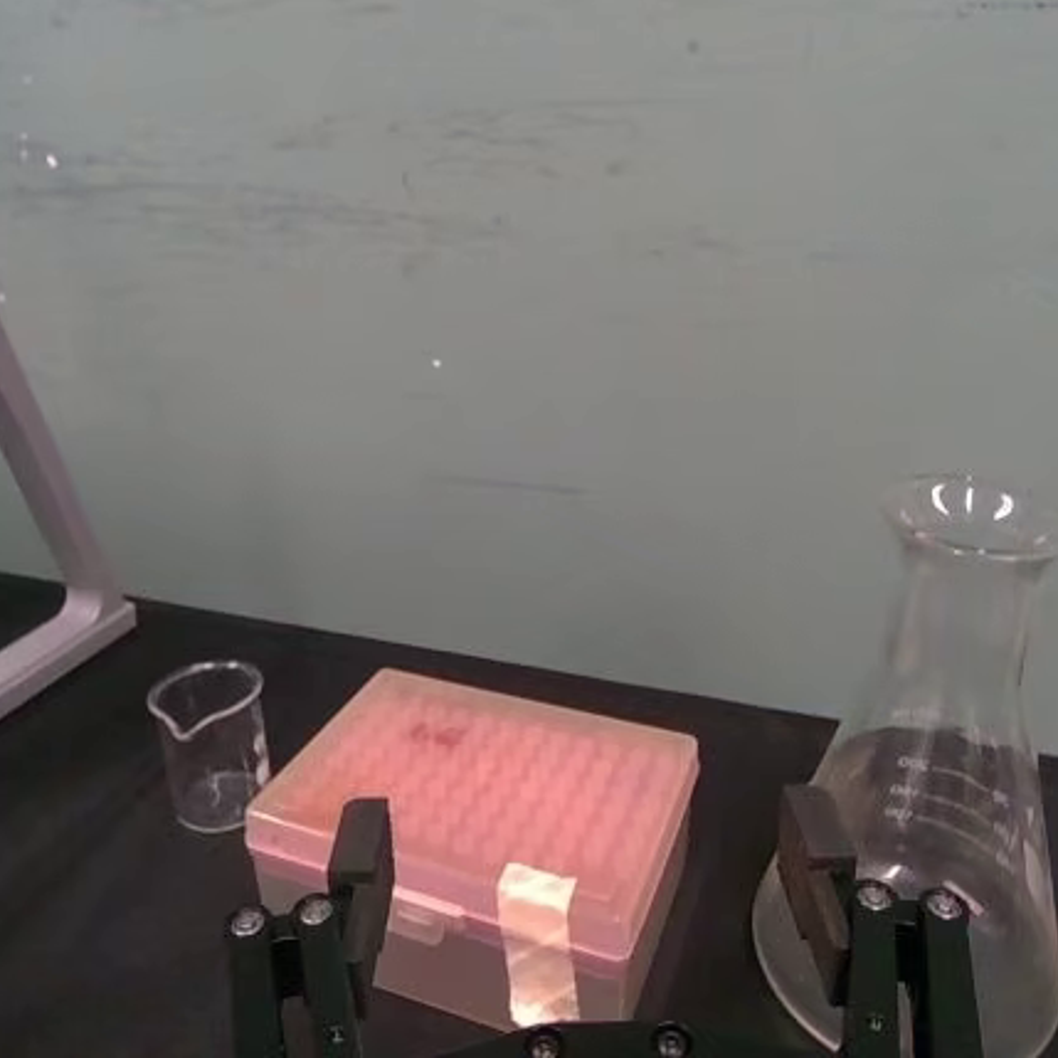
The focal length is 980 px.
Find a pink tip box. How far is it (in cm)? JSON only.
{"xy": [501, 785], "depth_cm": 29.3}
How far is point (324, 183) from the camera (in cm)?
67.3
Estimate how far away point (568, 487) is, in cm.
70.0
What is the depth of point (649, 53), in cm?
57.5
